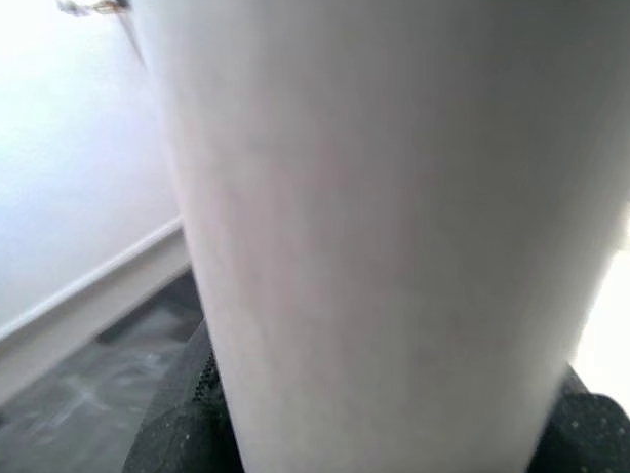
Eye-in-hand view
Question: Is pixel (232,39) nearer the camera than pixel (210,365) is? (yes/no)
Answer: Yes

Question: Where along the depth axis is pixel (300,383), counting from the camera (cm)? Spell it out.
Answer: Six centimetres

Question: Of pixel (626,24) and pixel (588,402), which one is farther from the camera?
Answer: Pixel (588,402)

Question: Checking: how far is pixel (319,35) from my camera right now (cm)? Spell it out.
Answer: Four centimetres

